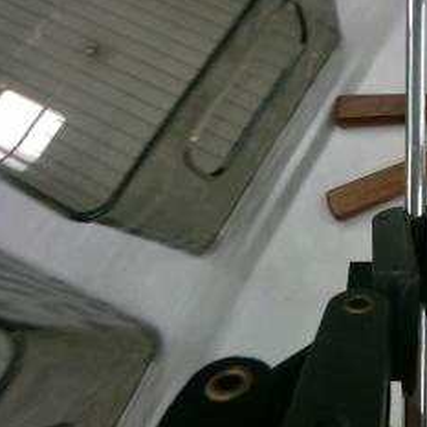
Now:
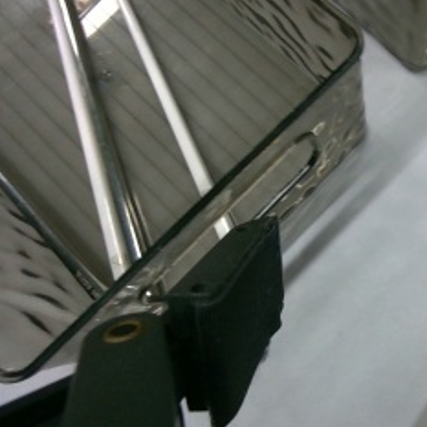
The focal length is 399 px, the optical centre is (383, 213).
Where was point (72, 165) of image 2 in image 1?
out of view
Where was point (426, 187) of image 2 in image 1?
hidden
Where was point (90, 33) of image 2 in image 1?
out of view
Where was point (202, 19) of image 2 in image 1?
out of view
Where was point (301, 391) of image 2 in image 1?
out of view
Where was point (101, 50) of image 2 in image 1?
out of view
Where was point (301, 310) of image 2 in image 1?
out of view
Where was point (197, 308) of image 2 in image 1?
on the gripper
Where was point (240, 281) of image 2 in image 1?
on the gripper
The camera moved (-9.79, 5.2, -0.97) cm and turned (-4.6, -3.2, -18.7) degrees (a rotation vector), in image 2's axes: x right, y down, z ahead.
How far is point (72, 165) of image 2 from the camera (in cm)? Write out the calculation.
In image 1: out of view, so can't triangulate
Depth: about 20.5 cm
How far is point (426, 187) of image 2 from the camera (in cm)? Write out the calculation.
In image 1: hidden, so can't triangulate
Depth: about 20.2 cm
